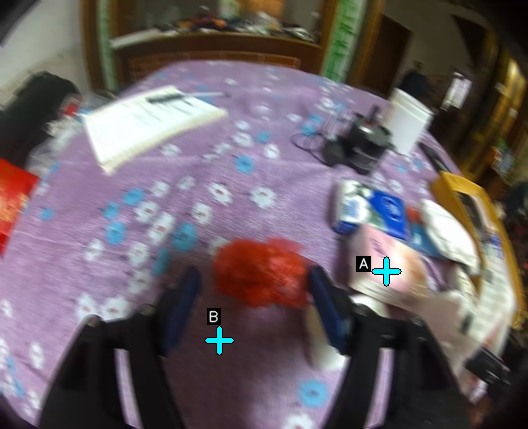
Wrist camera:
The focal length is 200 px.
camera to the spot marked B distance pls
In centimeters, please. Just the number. 11.3
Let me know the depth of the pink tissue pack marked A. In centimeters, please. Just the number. 11.2
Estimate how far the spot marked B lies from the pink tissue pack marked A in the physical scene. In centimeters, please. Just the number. 11.9
